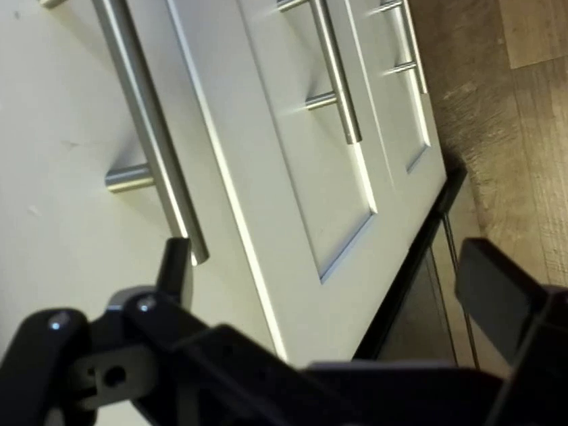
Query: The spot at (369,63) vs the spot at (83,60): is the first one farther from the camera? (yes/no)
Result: Yes.
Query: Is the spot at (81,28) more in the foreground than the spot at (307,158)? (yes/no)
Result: Yes.
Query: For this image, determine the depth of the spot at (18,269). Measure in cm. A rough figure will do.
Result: 16
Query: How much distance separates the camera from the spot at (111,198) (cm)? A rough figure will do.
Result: 20
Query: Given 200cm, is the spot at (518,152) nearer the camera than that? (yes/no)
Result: Yes.
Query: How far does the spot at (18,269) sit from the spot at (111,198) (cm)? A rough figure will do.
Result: 5
